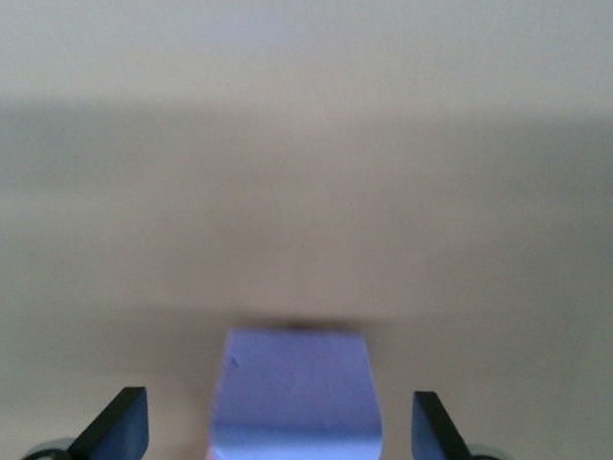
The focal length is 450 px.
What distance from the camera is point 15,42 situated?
0.499ft

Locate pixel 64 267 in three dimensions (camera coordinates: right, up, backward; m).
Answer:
(-0.099, -0.016, -0.184)

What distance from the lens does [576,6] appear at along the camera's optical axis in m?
0.148

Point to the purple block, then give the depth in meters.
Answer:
(298, 408), 0.150 meters

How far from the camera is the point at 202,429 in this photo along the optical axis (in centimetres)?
21.6

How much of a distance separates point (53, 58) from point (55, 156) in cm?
3.4

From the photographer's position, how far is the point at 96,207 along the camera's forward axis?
174mm

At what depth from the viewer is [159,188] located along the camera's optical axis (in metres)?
0.171

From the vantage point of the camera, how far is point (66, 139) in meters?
0.164

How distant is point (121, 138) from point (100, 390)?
0.120m

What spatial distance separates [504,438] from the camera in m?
0.218

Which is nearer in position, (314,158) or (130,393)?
(130,393)

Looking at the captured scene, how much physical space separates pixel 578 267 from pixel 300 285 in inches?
4.54

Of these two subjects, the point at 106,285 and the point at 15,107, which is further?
the point at 106,285

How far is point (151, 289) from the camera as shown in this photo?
0.187m

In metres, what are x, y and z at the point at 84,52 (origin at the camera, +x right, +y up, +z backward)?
(-0.075, 0.060, -0.153)

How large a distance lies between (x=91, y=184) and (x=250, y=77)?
0.073 m
